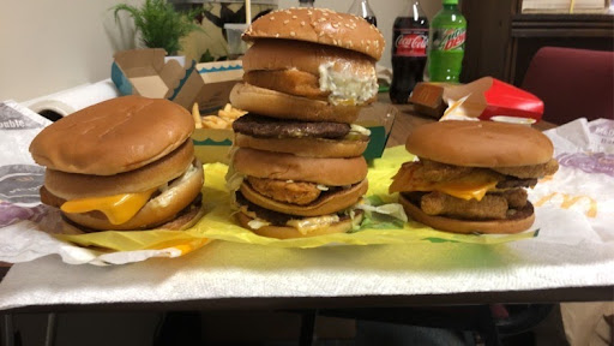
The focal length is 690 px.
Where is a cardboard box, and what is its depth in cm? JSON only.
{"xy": [477, 101], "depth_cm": 74.4}
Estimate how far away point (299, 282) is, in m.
0.428
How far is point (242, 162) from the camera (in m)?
0.482
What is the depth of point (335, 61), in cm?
45.2
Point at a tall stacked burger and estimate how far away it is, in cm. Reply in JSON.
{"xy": [304, 121], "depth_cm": 46.6}
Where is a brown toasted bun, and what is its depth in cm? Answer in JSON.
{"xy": [113, 136], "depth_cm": 44.3}
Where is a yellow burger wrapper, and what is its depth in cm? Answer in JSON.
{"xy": [238, 233], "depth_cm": 46.8}
